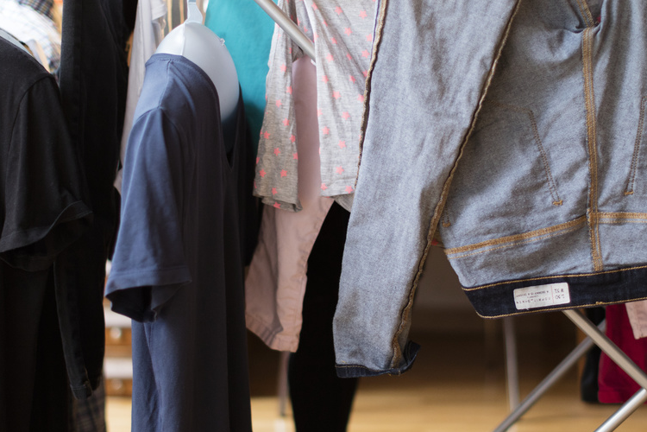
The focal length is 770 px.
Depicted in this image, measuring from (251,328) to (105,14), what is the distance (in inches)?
21.7

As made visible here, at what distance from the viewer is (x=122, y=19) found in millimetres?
1306

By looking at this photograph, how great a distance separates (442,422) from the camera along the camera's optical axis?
2.12 m

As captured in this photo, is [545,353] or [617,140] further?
[545,353]

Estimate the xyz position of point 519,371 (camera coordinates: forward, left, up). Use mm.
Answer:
(2547, -671, -532)

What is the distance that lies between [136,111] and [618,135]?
0.64 metres

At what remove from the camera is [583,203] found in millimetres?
1013

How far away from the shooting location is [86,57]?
119 centimetres

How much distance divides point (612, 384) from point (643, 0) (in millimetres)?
793

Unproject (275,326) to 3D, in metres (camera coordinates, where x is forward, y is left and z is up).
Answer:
(1.30, 0.08, -0.19)

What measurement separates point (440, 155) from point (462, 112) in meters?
0.06

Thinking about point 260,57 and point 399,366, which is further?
point 260,57

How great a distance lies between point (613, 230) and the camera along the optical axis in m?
1.01

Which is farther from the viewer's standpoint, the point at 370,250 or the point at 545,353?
the point at 545,353

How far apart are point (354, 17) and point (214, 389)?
1.86 feet

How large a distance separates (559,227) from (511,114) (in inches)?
6.6

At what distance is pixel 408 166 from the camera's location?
1016 millimetres

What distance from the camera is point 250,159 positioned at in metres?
1.29

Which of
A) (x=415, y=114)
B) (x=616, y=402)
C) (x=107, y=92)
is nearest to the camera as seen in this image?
(x=415, y=114)

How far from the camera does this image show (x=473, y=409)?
2.22 m

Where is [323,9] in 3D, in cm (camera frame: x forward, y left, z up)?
(113, 0, 30)

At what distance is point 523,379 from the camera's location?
247 cm

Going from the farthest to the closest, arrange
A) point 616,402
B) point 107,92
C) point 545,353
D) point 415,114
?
point 545,353
point 616,402
point 107,92
point 415,114
